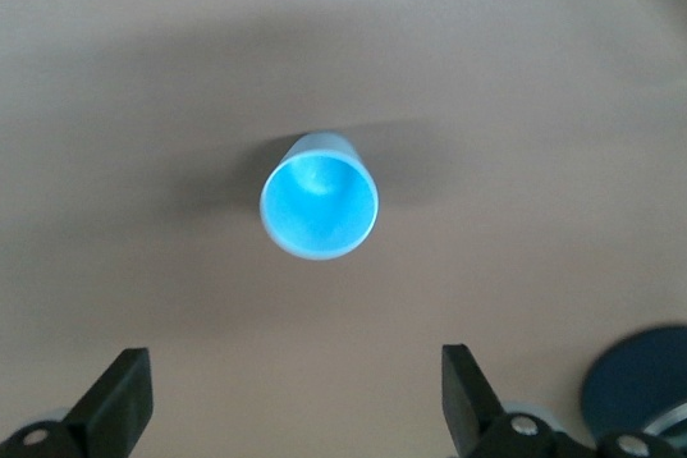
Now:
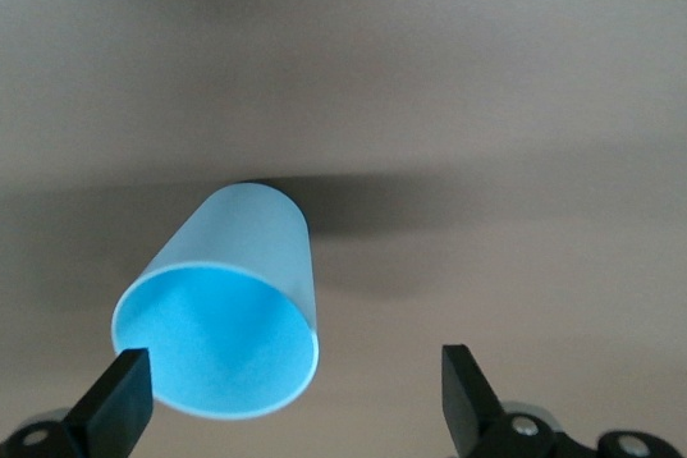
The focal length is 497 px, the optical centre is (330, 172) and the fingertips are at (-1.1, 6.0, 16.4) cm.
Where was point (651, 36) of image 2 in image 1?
[549, 22]
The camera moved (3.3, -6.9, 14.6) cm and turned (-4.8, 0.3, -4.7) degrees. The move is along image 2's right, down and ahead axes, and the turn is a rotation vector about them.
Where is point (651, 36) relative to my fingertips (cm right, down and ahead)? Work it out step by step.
In image 1: (549, 22)
Lens distortion: small
Without the rotation = (549, 22) rotated by (4.8, -0.3, 4.7) degrees = (566, -5)
Disparity in x = 566 - 651 = -85 px
Pixels from centre = 566 - 330 = 236 px
Depth = (focal length * move right - pixels from centre * move ahead) / disparity = (497 * 3.3 - 236 * 14.6) / (-85) = (1640.1 - 3445.6) / (-85) = -1805.5 / (-85) = 21.2 cm
Right of the camera: about 13.8 cm
Down from the camera: about -5.9 cm
Offset = (right, down, depth) - fingertips = (13.8, -5.9, 21.2) - (-1.1, 6.0, 16.4) = (14.9, -11.9, 4.8) cm
Between the fingers? no
